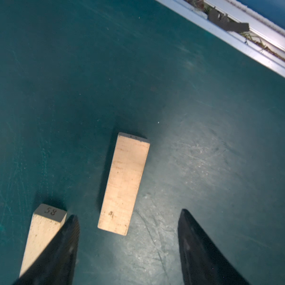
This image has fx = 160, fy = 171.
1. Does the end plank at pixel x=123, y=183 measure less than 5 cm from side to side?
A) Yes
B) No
A
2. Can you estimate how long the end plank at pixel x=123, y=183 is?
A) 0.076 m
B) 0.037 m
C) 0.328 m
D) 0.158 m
A
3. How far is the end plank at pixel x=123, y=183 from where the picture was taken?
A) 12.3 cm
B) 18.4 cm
A
